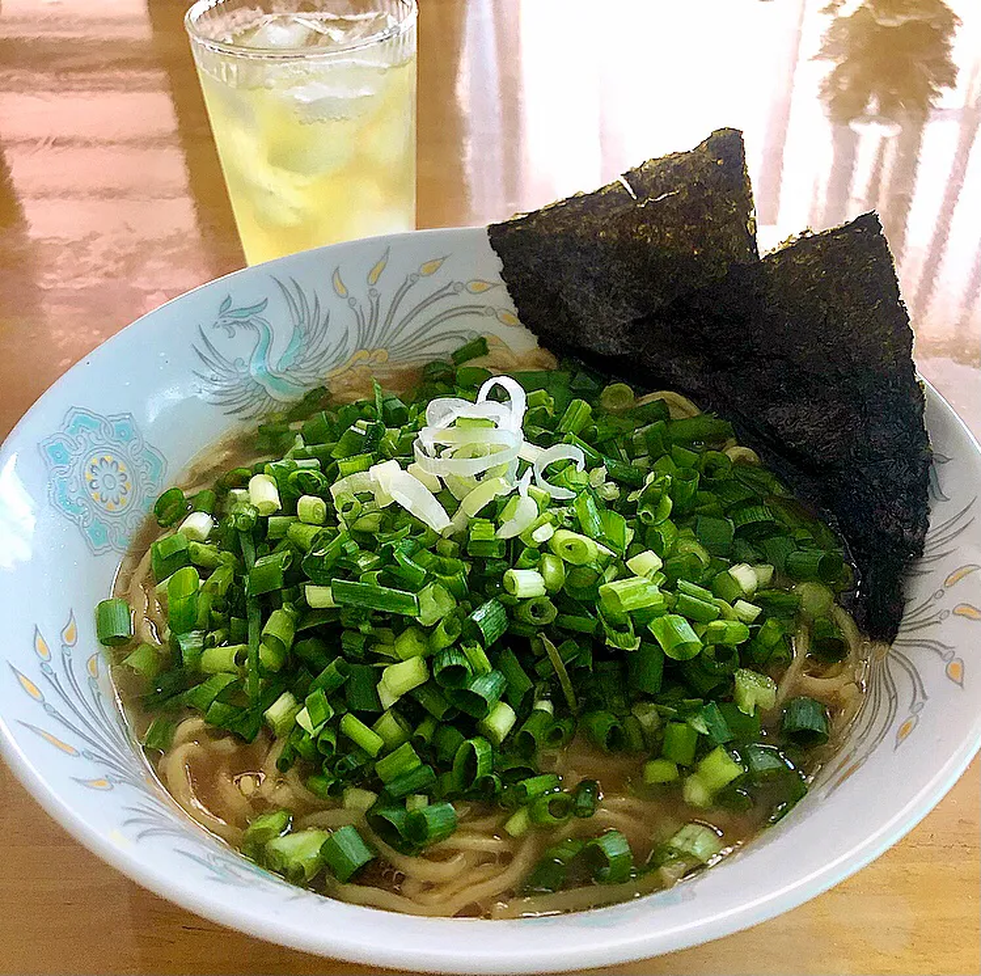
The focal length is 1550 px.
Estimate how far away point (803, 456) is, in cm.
40.0
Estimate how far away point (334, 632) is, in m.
0.35
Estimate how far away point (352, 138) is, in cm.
44.6
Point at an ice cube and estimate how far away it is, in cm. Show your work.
Location: (335, 92)
Opposite edges: (294, 109), (383, 70)
Apparent size = sqrt((383 - 294)**2 + (109 - 70)**2) = 97 px
Actual size ~ 2.8 cm
Distance = focal length * actual size / apparent size = 1550 * 2.8 / 97 = 44.7 cm
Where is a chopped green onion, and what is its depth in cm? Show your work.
Location: (375, 598)
Opposite edges: (332, 588), (418, 607)
Apparent size = sqrt((418 - 332)**2 + (607 - 588)**2) = 88 px
Actual size ~ 1.9 cm
Distance = focal length * actual size / apparent size = 1550 * 1.9 / 88 = 33.5 cm
